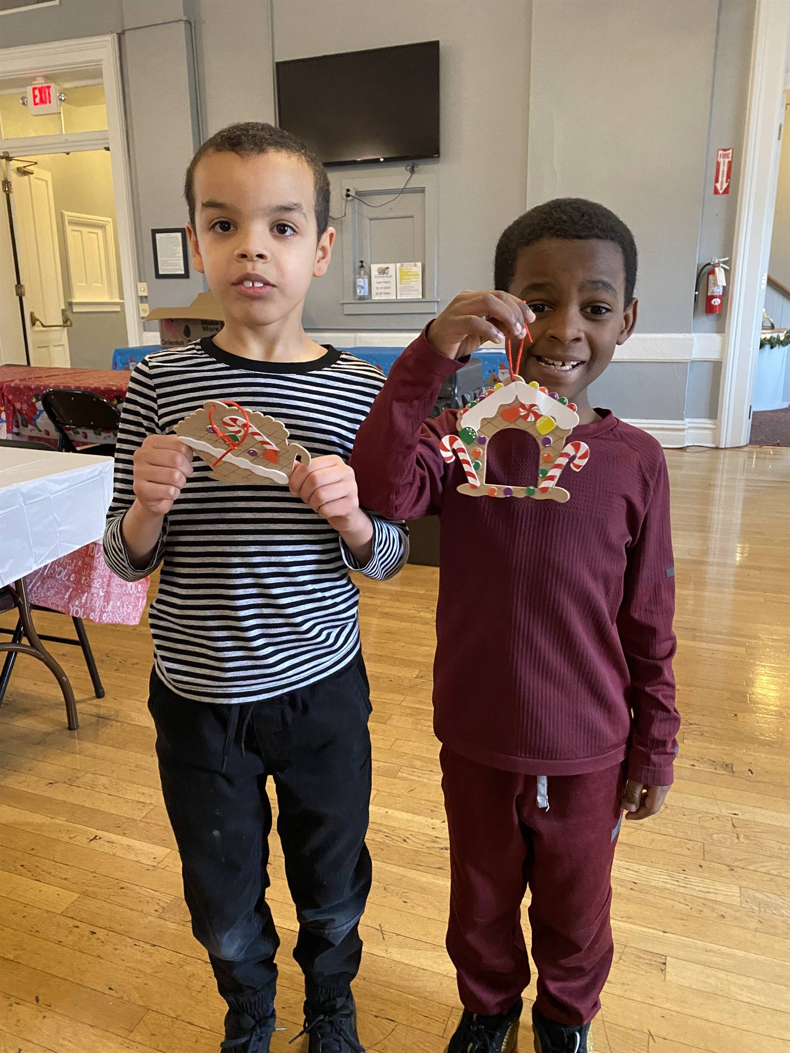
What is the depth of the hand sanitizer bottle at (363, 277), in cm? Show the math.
Endpoints: (361, 259), (362, 300)
True size ≈ 29.7 cm
Size in the image = sqrt((362 - 361)^2 + (300 - 259)^2) = 41 px
Focal length ≈ 750 px
Distance from the camera = focal length * true size / size in the image = 750 * 29.7 / 41 = 543.3 cm
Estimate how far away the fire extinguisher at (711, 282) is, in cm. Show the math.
Endpoints: (714, 258), (708, 315)
True size ≈ 36.9 cm
Size in the image = sqrt((714 - 708)^2 + (315 - 258)^2) = 57 px
Distance from the camera = focal length * true size / size in the image = 750 * 36.9 / 57 = 485.5 cm
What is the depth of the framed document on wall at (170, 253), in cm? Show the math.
Endpoints: (170, 228), (170, 279)
True size ≈ 39.4 cm
Size in the image = 279 - 228 = 51 px
Distance from the camera = focal length * true size / size in the image = 750 * 39.4 / 51 = 579.4 cm
